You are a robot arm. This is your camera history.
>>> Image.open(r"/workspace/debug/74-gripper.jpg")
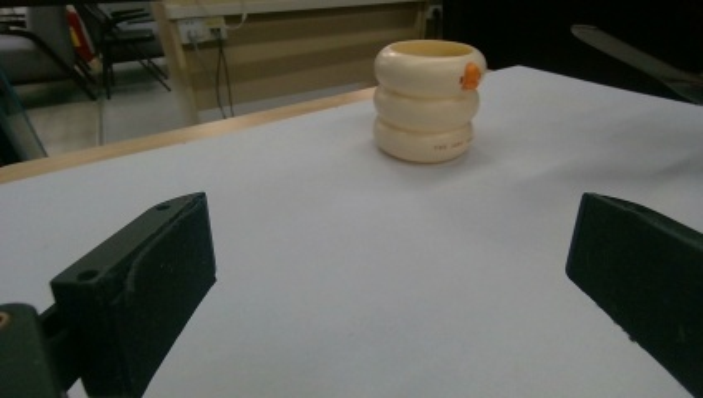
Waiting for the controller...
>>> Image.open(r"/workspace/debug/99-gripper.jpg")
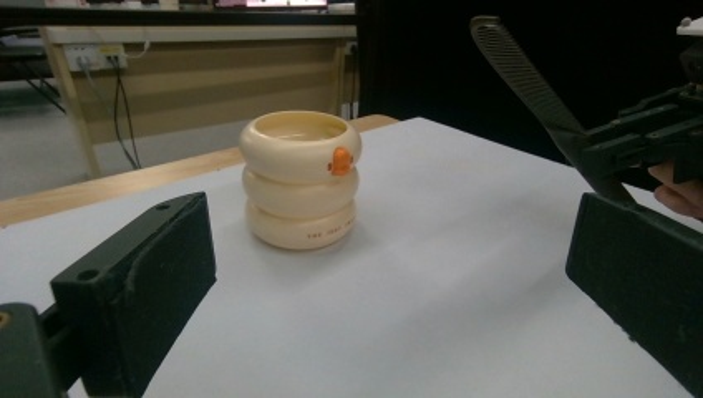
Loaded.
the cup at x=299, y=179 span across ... 10 cm.
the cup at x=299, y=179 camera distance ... 28 cm.
